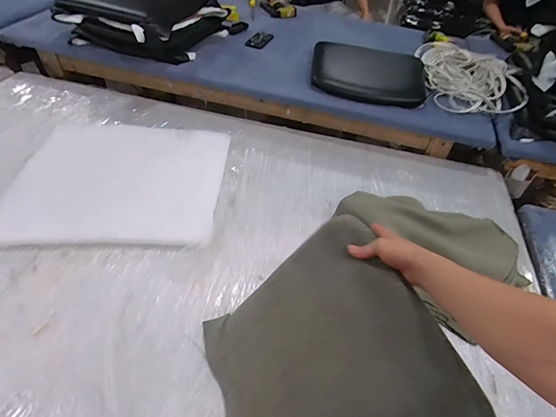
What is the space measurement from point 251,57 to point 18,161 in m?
0.925

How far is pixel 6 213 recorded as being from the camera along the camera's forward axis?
3.243 feet

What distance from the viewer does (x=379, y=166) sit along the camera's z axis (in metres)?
1.224

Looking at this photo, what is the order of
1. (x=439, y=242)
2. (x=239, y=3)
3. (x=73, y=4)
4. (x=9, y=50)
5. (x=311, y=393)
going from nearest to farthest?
(x=311, y=393), (x=439, y=242), (x=73, y=4), (x=9, y=50), (x=239, y=3)

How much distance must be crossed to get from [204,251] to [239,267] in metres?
0.109

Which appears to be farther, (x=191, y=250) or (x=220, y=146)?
(x=220, y=146)

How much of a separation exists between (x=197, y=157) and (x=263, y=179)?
0.793 feet

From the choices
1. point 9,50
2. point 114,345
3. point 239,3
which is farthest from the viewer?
point 239,3

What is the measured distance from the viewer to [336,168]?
1.209 meters

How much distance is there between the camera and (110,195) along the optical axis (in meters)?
1.051

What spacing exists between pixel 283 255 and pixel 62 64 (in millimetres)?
1322

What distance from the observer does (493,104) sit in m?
1.247

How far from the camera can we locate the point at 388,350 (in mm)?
485

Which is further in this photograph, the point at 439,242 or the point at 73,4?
the point at 73,4

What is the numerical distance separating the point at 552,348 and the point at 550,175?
1.162 meters

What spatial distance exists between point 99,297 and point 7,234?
0.337m

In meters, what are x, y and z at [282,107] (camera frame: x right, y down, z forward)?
(0.021, -0.405, 1.377)

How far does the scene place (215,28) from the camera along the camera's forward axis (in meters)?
1.528

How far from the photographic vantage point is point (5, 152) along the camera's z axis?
1136 mm

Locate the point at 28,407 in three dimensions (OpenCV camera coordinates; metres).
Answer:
(-0.483, 0.387, 0.700)

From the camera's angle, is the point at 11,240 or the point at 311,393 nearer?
the point at 311,393

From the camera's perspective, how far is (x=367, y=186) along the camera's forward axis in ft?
3.854

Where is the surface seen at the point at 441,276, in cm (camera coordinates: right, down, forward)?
(23.5, 9.7, 47.5)
